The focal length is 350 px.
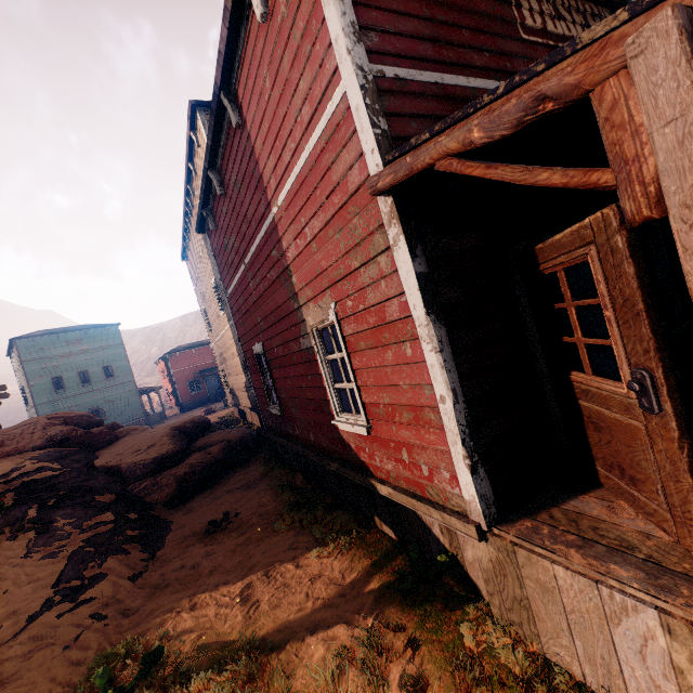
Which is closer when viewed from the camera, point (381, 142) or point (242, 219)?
point (381, 142)

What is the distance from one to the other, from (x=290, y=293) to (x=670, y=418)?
4.62 metres

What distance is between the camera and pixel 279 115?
4227 mm

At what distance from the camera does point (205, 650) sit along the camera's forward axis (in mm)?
3812

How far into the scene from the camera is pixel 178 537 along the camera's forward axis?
6949 mm

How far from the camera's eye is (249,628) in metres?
3.96

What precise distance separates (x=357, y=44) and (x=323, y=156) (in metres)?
0.98

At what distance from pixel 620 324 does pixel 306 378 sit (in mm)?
4492

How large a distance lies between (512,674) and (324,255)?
13.7 feet

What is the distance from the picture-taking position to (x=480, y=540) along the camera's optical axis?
2.95 m

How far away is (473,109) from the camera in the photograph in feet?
6.93

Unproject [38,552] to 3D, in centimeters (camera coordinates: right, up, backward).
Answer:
(-507, -340, -571)

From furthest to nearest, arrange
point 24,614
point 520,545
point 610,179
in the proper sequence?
point 24,614 → point 520,545 → point 610,179

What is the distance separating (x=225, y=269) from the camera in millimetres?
9133

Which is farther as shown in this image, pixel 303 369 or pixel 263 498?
pixel 263 498

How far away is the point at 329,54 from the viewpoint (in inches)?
122

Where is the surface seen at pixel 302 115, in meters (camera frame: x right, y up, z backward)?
(-0.48, 2.52, -3.78)

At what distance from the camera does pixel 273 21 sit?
379cm

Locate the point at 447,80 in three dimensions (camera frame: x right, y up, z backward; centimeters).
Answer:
(98, 258, -336)

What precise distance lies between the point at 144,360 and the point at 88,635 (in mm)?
86589

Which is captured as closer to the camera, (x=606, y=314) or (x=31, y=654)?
(x=606, y=314)

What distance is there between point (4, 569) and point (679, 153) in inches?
341

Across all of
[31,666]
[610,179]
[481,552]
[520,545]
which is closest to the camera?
[610,179]
